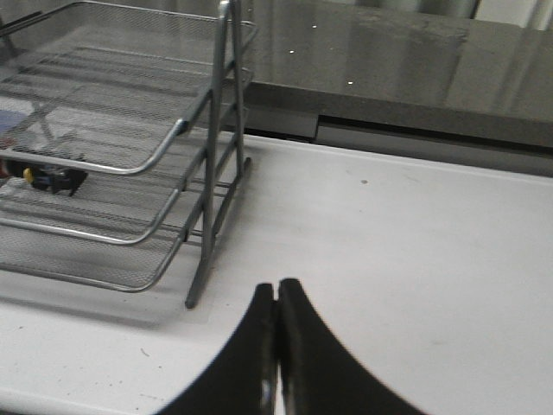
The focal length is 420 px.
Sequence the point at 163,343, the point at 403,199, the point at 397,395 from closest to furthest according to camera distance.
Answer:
the point at 397,395, the point at 163,343, the point at 403,199

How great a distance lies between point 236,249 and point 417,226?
0.778 ft

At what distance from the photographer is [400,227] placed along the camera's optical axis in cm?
54.3

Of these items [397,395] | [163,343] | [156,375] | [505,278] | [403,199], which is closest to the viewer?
[397,395]

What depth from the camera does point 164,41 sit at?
582 mm

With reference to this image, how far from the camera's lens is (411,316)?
43.2 centimetres

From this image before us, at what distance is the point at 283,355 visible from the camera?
0.09 m

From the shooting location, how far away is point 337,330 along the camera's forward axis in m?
0.41

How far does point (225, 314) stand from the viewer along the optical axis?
0.42 metres

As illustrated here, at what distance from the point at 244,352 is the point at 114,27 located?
606 millimetres

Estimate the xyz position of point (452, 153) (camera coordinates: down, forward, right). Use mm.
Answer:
(-69, 671, 280)

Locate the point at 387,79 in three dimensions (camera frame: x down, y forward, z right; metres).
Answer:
(-0.191, 0.695, 0.185)

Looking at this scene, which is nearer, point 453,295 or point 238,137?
point 453,295

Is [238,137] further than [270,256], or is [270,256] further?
[238,137]

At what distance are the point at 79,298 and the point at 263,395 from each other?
1.336 feet

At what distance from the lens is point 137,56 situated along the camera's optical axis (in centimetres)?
54.0

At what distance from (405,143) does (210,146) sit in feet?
1.26

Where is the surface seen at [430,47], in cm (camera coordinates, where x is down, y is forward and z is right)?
(-30.1, 86.4, 31.6)

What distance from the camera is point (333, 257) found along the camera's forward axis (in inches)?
19.35

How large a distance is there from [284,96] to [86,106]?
315 mm

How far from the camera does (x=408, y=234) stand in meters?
0.53

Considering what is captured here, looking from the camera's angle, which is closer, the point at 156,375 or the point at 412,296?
the point at 156,375

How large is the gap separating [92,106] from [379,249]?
1.148ft
